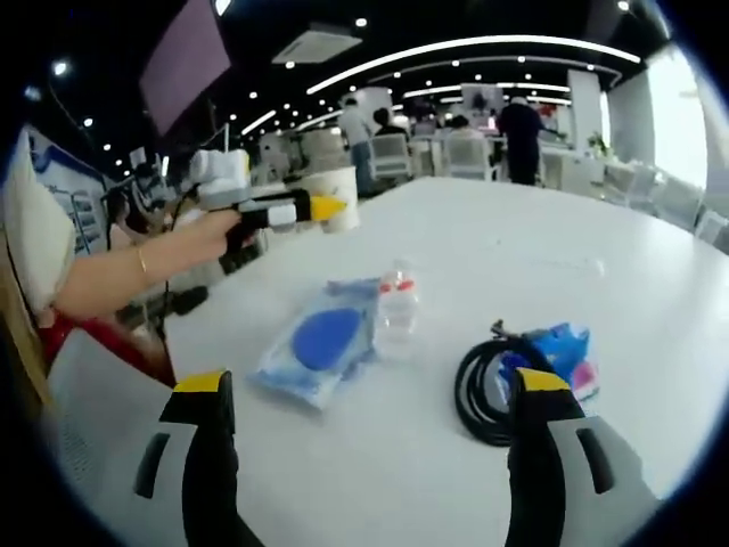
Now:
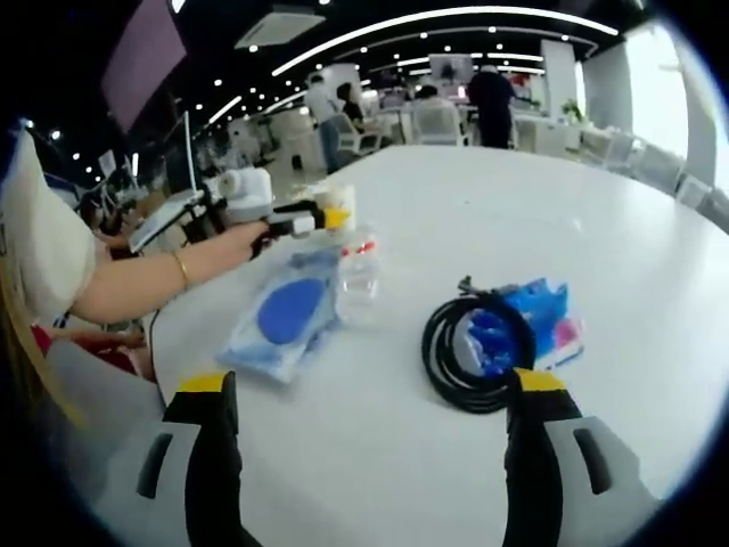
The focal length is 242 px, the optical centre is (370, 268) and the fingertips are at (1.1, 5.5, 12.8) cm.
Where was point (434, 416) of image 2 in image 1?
[462, 451]
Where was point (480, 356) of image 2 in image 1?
[506, 394]
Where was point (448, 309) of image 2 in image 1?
[480, 350]
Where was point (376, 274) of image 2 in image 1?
[415, 312]
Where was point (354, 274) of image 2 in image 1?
[395, 310]
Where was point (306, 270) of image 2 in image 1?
[342, 299]
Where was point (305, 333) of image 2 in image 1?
[341, 362]
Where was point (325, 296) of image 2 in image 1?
[361, 327]
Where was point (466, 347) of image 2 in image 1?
[495, 386]
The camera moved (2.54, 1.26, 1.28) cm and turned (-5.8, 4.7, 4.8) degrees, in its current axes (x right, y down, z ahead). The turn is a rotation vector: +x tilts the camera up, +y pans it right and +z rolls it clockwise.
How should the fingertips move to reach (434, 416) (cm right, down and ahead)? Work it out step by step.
Same point in image 1: (462, 451)
Lens distortion: too large to triangulate
Depth ≈ 16.7 cm
Right of the camera ≈ 5.3 cm
Down from the camera ≈ 12.2 cm
Offset = (right, down, depth) − fingertips = (5.3, 12.2, 16.7) − (1.1, 5.5, 12.8) = (4.2, 6.7, 3.9) cm
Between the fingers? no
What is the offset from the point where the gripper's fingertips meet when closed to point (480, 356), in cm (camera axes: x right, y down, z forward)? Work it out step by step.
Same point in image 1: (506, 394)
Lens distortion: too large to triangulate
Depth ≈ 17.9 cm
Right of the camera ≈ 9.2 cm
Down from the camera ≈ 7.4 cm
Offset = (right, down, depth) − fingertips = (9.2, 7.4, 17.9) − (1.1, 5.5, 12.8) = (8.1, 1.9, 5.1) cm
Between the fingers? no
